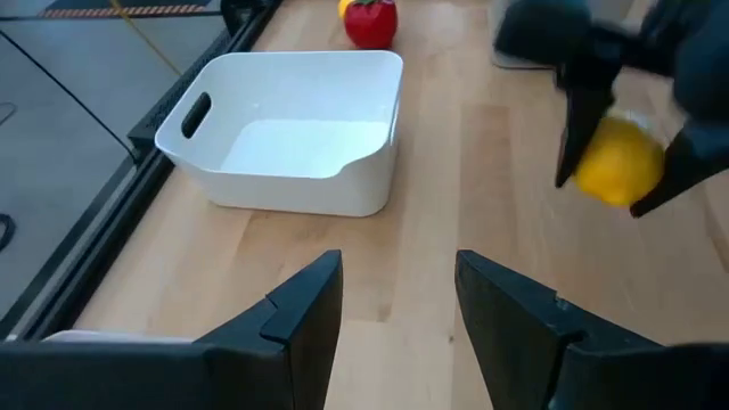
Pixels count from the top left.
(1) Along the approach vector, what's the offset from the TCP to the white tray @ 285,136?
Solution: ~30.5 cm
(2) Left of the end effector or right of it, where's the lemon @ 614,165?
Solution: right
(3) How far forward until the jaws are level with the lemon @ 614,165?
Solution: ~10.5 cm
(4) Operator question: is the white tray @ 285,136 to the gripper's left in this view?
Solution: yes
